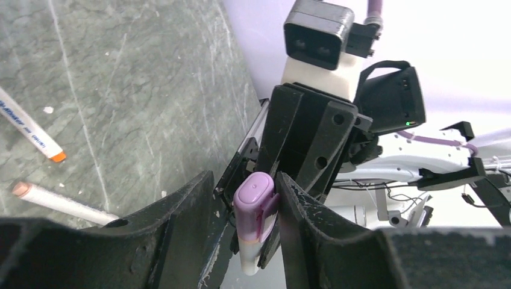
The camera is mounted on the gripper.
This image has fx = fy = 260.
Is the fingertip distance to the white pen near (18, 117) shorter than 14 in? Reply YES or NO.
YES
